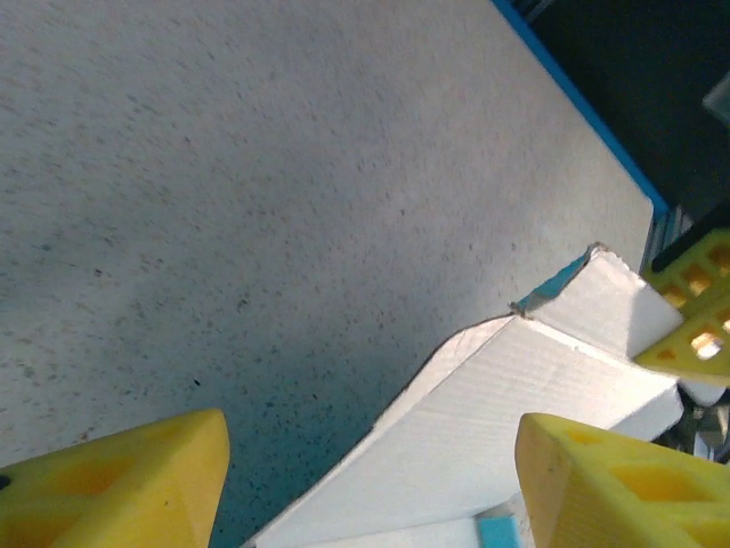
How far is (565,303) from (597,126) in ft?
2.083

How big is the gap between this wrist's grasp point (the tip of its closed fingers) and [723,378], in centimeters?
13.8

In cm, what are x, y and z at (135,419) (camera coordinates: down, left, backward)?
(7.3, 11.5, -22.1)

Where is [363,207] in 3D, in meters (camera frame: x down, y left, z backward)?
(-0.051, 0.001, -0.346)

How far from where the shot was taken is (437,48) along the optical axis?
478 millimetres

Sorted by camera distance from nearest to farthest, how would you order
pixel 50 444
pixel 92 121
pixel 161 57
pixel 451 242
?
1. pixel 50 444
2. pixel 92 121
3. pixel 161 57
4. pixel 451 242

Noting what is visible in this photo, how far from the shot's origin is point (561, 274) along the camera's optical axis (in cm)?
11.3

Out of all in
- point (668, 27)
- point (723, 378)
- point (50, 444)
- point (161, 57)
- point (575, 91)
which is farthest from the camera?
point (575, 91)

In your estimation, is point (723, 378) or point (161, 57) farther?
point (161, 57)

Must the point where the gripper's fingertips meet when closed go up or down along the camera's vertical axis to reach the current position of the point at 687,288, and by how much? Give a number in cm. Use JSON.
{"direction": "up", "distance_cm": 2.9}

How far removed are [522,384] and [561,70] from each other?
0.633 m

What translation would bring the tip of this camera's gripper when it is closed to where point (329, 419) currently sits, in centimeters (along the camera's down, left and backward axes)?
(5.6, 2.3, -18.0)

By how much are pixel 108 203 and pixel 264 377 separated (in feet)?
0.433

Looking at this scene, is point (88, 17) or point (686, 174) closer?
point (88, 17)

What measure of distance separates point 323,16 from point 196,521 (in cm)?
42.1

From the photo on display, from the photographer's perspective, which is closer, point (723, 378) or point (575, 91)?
point (723, 378)

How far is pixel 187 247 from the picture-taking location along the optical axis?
0.263 m

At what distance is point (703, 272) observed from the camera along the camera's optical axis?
163 mm

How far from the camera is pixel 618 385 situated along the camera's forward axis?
191 mm

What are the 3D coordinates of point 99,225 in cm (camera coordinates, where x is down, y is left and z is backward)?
(-2.6, 14.5, -24.1)

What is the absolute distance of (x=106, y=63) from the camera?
275 mm

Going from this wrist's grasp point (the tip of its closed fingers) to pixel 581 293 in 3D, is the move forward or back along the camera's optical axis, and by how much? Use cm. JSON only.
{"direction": "forward", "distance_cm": 2.5}

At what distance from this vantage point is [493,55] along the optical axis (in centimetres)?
53.9

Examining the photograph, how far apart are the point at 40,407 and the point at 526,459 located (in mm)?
216

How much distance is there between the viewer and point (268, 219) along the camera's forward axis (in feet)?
0.978

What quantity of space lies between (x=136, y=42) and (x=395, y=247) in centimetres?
22.7

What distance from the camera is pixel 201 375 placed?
0.800 ft
